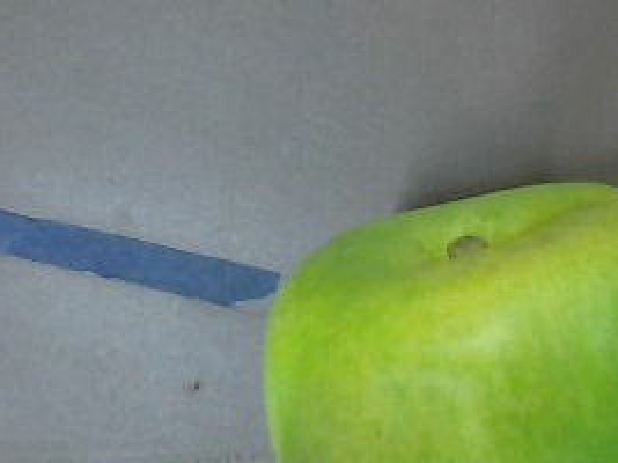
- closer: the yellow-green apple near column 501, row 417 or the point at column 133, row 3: yellow-green apple near column 501, row 417
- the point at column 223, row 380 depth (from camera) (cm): 24
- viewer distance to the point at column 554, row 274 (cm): 16
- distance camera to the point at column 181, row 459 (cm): 24
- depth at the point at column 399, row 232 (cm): 19
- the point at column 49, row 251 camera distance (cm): 24
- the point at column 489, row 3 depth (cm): 21
